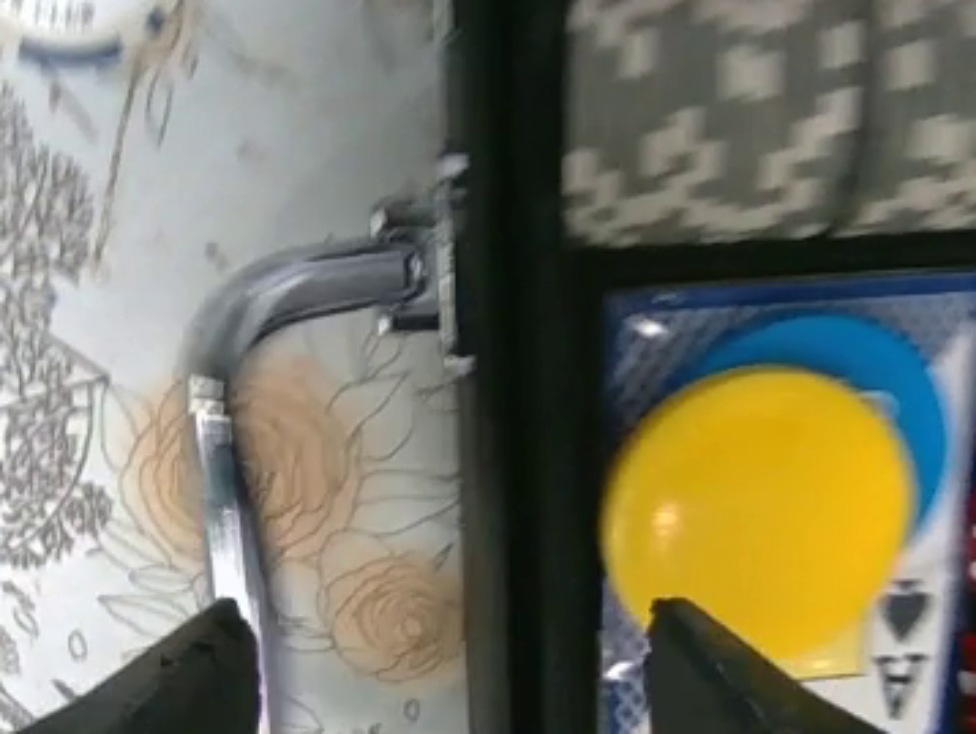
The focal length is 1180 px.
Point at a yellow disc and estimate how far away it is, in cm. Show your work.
Position in the image: (761, 495)
Edge pixels: (615, 465), (901, 546)
Size in pixels = √((901 - 615)² + (546 - 465)²) = 297 px
Actual size ≈ 4.9 cm
Distance = focal length · actual size / size in pixels = 1180 · 4.9 / 297 = 19.5 cm
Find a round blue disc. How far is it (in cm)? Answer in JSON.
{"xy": [832, 345], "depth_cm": 18.3}
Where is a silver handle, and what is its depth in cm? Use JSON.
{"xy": [344, 276], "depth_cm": 20.5}
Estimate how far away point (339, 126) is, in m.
0.197
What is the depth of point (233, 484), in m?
0.215
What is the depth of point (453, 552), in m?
0.225
